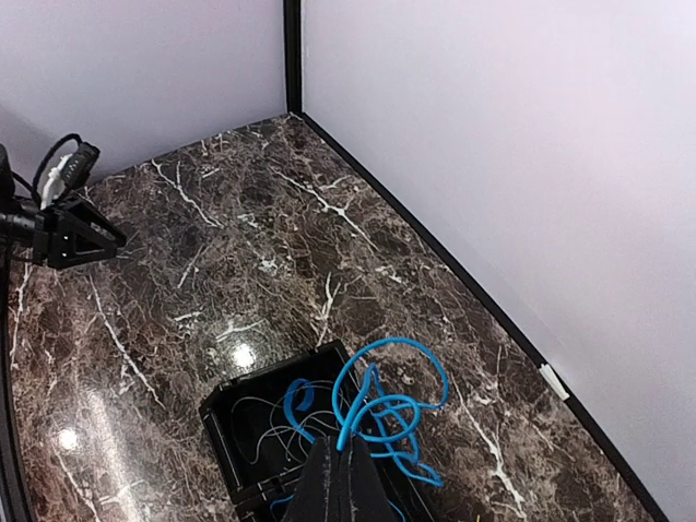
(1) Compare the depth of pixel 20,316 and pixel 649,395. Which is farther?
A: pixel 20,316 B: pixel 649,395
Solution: A
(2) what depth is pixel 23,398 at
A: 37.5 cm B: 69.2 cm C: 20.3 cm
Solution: A
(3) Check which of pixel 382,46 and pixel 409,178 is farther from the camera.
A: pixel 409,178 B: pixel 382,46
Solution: A
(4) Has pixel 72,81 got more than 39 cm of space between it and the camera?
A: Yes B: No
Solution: A
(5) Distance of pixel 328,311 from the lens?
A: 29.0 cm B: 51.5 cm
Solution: B
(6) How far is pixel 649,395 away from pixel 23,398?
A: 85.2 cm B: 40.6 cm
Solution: A
